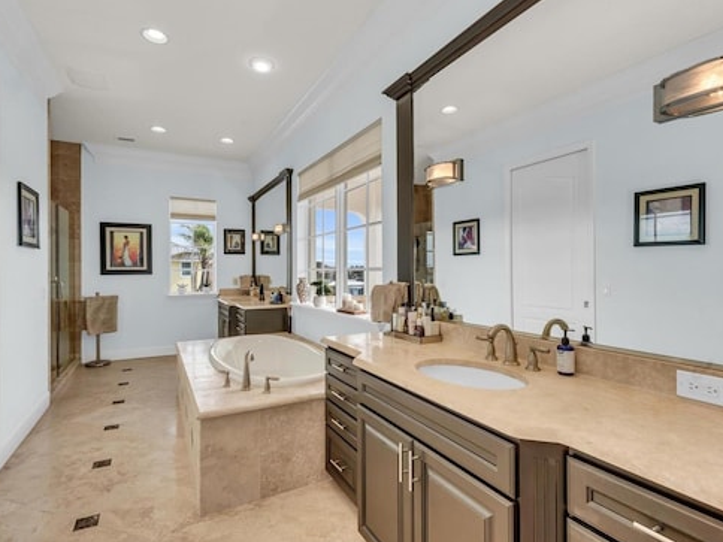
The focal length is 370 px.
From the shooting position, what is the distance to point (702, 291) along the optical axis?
3.51ft

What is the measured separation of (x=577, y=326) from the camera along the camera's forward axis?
4.61ft

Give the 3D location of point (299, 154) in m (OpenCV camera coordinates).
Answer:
(-0.70, -1.29, 4.05)

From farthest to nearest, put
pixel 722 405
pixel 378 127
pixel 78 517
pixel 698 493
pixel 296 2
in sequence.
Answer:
pixel 378 127
pixel 296 2
pixel 78 517
pixel 722 405
pixel 698 493

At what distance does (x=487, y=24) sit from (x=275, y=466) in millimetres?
2500

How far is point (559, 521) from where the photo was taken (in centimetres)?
92

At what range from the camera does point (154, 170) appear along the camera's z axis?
17.3 ft

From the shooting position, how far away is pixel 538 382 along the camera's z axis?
1314 millimetres

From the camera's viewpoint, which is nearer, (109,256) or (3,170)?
(3,170)

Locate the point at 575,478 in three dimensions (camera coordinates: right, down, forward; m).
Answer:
(0.49, 0.48, 0.89)

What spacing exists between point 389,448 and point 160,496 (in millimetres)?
1506

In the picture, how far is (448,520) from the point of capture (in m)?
1.19

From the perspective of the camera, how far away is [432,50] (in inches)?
82.3

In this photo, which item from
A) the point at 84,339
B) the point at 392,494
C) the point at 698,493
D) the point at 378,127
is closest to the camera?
the point at 698,493

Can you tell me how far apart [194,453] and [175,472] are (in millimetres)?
365

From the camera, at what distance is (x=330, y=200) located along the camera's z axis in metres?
3.67

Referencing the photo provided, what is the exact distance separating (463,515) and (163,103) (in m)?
4.16

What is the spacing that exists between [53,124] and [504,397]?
531 centimetres

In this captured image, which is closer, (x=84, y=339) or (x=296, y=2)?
(x=296, y=2)

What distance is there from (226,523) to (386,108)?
261cm

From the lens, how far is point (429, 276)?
2124 mm

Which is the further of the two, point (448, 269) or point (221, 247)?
point (221, 247)

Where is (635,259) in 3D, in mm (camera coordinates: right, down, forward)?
(851, -39, 1209)
